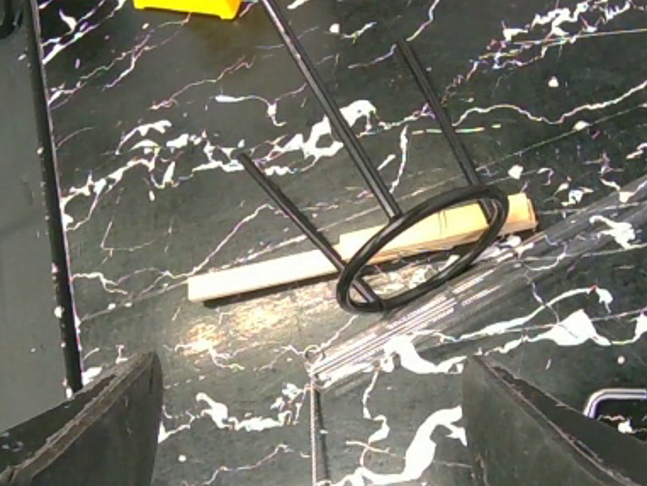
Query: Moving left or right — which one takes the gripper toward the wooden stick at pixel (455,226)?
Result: right
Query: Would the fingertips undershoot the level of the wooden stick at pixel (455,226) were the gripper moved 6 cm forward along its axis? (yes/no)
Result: Yes.
